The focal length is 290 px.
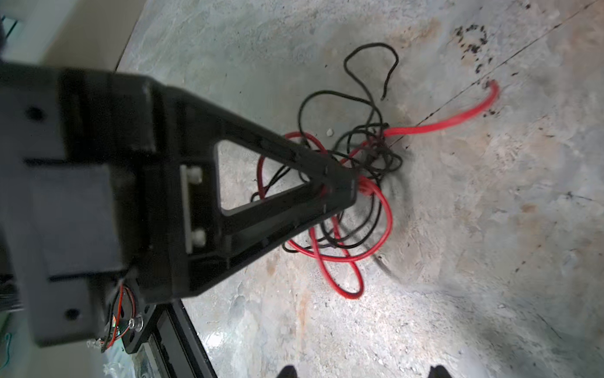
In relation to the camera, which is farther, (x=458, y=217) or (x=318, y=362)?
(x=318, y=362)

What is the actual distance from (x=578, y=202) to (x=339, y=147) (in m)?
0.14

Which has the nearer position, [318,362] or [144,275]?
[144,275]

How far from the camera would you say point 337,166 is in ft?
0.43

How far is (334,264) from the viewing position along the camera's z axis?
188 mm

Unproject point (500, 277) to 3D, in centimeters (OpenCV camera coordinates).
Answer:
(9.4, 3.9, 12.3)

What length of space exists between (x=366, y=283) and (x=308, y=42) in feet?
0.59

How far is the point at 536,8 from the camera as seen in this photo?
13.6 cm

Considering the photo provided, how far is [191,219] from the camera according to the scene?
11.3cm

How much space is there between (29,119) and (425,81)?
16.7 centimetres

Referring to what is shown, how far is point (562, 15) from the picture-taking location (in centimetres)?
12.7

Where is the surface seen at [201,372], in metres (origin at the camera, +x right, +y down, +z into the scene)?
(-0.080, 0.143, 0.254)

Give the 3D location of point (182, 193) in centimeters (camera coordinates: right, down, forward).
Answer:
(-3.7, 0.2, 10.4)

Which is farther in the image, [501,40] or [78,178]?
[501,40]

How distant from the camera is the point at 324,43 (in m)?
0.23

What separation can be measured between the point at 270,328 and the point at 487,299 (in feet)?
0.49

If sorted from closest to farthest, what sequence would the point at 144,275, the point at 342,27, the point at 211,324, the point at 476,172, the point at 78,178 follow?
the point at 78,178
the point at 144,275
the point at 476,172
the point at 342,27
the point at 211,324

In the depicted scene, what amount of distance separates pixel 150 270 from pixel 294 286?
11.7 centimetres

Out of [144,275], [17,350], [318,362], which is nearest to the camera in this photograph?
[144,275]

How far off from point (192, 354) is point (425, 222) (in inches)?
8.96

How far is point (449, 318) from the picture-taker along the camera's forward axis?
0.14m

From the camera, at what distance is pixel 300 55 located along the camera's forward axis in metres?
0.25

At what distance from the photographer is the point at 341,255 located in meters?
0.18
